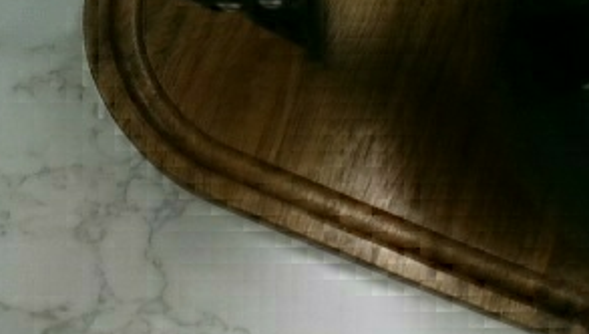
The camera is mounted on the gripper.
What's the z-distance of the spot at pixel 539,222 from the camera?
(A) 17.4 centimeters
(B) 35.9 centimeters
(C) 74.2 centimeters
A
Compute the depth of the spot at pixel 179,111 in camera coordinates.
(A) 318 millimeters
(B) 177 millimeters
B
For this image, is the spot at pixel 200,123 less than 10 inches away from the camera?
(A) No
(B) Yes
B
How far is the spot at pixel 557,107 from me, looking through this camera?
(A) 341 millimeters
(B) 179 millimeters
B
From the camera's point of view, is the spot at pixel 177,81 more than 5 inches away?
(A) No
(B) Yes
B
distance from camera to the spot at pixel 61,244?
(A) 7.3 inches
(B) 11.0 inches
A
